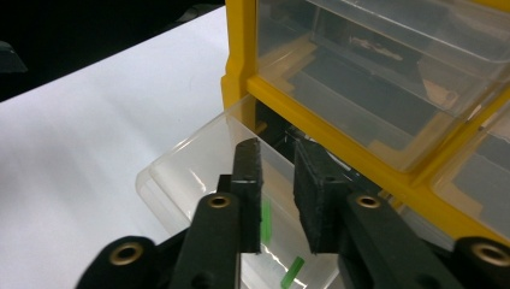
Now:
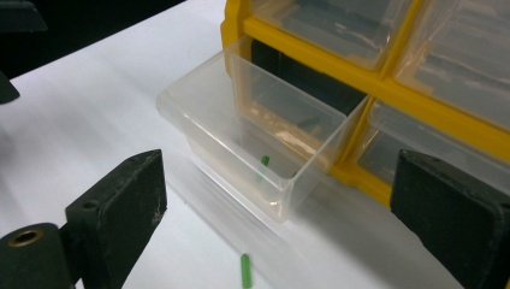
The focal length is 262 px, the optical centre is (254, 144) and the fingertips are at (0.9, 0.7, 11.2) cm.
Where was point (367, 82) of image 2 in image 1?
[394, 185]
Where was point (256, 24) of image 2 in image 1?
[262, 86]
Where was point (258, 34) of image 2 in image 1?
[263, 98]
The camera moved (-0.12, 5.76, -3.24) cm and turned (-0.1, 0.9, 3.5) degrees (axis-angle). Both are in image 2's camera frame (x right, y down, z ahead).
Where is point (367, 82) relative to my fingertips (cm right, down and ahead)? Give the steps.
Same point in image 1: (394, 185)
Lens distortion: small
Corrected for the turn = (394, 185) rotated by (0.1, -0.9, -3.5) degrees = (391, 176)
Shift in y = 176 - 82 = 94 px
Pixels from centre = 176 - 144 = 32 px
Depth = (focal length * move down - pixels from centre * move ahead) / shift = (262 * 5.76 - 32 * (-3.24)) / 94 = (1509.12 - (-103.68)) / 94 = 1612.8 / 94 = 17.2 cm
Right of the camera = (x - centre x) * depth / focal length = (367 - 254) * 17.2 / 262 = 7.4 cm
Down from the camera = (y - centre y) * depth / focal length = (82 - 144) * 17.2 / 262 = -4.1 cm
Offset = (right, down, depth) - fingertips = (7.4, -4.1, 17.2) - (0.9, 0.7, 11.2) = (6.5, -4.8, 6.0) cm
Between the fingers? no
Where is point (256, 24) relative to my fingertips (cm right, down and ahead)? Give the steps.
Same point in image 1: (262, 86)
Lens distortion: small
Corrected for the turn = (262, 86) rotated by (0.1, -0.9, -3.5) degrees = (254, 85)
Shift in y = 85 - 24 = 61 px
Pixels from centre = 85 - 144 = -59 px
Depth = (focal length * move down - pixels from centre * move ahead) / shift = (262 * 5.76 - (-59) * (-3.24)) / 61 = (1509.12 - 191.16) / 61 = 1317.96 / 61 = 21.6 cm
Right of the camera = (x - centre x) * depth / focal length = (256 - 254) * 21.6 / 262 = 0.2 cm
Down from the camera = (y - centre y) * depth / focal length = (24 - 144) * 21.6 / 262 = -9.9 cm
Offset = (right, down, depth) - fingertips = (0.2, -9.9, 21.6) - (0.9, 0.7, 11.2) = (-0.7, -10.6, 10.4) cm
Between the fingers? no
